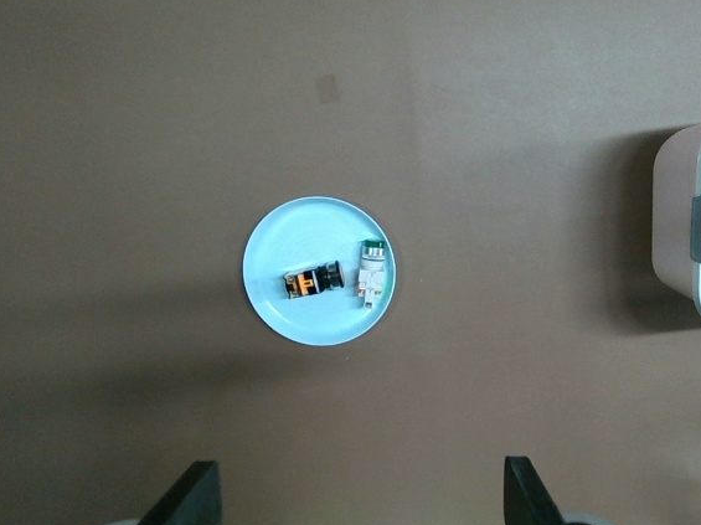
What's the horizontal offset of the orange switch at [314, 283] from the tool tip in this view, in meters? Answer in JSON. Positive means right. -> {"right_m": -0.087}
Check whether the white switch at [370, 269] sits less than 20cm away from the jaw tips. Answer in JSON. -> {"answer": false}
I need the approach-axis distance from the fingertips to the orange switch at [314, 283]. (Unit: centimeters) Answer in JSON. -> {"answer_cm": 41.0}
